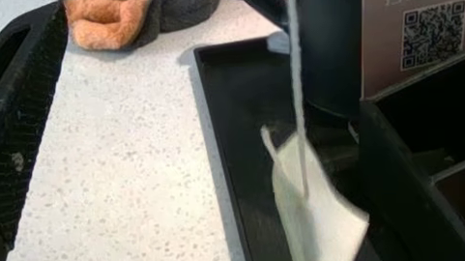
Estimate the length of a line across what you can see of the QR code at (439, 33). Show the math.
Real size ≈ 4.4 cm
Edges: (402, 41), (464, 28)
Size in pixels = √((464 - 402)² + (41 - 28)²) = 63 px
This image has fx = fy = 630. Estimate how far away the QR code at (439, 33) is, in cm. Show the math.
Distance from the camera = focal length · real size / size in pixels = 630 · 4.4 / 63 = 44.0 cm
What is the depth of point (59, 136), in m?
0.491
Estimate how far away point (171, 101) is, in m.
0.522
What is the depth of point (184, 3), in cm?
62.6
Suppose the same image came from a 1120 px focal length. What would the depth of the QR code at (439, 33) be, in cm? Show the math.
Distance from the camera = focal length · real size / size in pixels = 1120 · 4.4 / 63 = 78.2 cm
